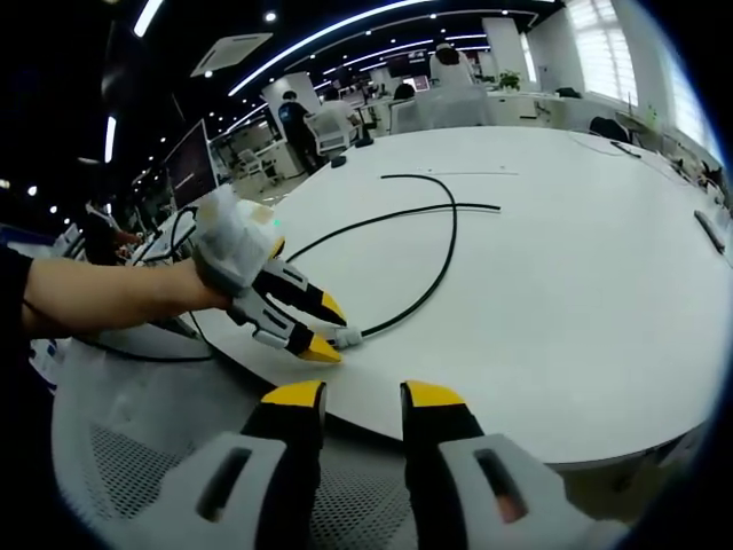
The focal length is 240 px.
pixel (305, 84) camera distance:
4.31 m
3D distance between pixel (497, 95) and pixel (569, 257):
3.63 m
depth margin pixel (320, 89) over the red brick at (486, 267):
not visible
